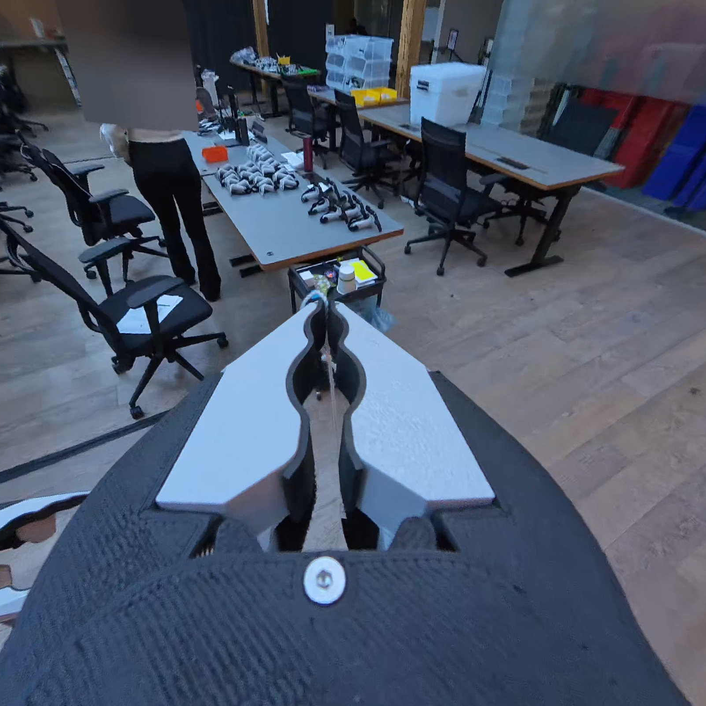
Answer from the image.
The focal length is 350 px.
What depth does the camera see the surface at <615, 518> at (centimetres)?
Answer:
160.0 cm.
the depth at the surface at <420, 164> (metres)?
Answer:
3.890 m.
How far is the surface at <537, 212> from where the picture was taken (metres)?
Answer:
3.254 m.
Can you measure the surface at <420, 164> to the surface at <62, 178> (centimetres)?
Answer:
332.1 cm.
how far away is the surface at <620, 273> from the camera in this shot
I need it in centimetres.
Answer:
293.2 cm.
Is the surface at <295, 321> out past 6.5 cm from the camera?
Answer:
Yes.
